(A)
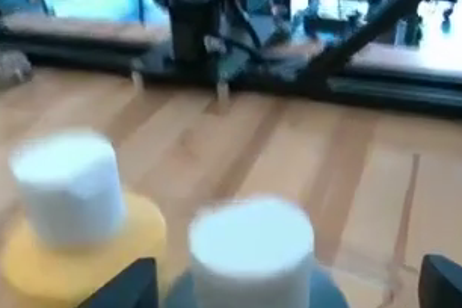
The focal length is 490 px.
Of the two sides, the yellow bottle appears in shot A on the left.
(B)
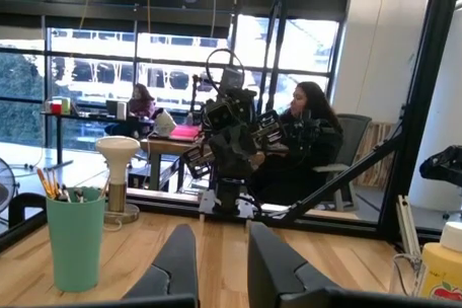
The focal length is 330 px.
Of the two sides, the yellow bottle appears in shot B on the right.
